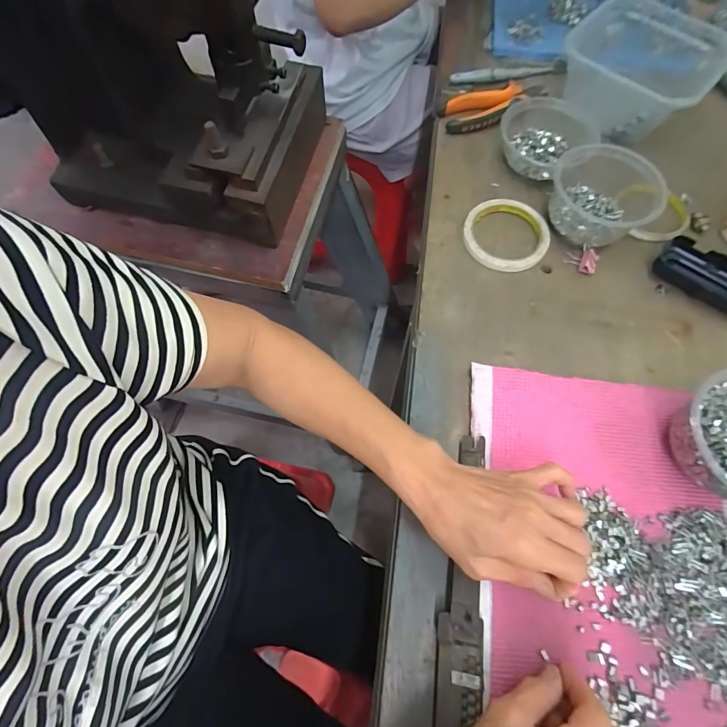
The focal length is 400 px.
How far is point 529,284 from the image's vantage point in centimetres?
44.5

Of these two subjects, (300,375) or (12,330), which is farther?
(300,375)

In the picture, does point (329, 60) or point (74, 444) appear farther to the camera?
point (329, 60)

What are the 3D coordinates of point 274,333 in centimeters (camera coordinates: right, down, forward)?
(-8.0, -2.7, 35.3)

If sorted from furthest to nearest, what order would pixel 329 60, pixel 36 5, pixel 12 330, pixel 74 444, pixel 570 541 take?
pixel 329 60
pixel 36 5
pixel 570 541
pixel 74 444
pixel 12 330

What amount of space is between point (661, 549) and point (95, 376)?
1.421 ft

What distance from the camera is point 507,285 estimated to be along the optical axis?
444 mm

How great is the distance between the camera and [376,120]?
0.769m

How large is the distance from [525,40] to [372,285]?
0.525 meters

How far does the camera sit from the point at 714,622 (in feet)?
1.013

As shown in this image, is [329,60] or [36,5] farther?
[329,60]

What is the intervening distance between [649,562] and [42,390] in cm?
43.6

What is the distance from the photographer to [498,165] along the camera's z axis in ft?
1.665

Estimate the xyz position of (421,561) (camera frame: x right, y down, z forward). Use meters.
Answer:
(0.051, 0.172, 0.344)

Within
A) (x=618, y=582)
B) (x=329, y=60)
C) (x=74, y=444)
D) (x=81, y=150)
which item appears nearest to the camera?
(x=74, y=444)

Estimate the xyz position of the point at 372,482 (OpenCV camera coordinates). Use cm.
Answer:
(2.2, 30.5, 101.6)

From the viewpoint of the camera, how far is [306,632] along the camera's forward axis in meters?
0.518

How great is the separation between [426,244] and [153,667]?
48.0 centimetres

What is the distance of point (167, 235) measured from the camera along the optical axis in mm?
511

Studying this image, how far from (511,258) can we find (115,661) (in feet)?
1.629

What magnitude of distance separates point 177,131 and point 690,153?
2.437ft

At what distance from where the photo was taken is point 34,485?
188 millimetres

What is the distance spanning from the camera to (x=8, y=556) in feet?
0.594
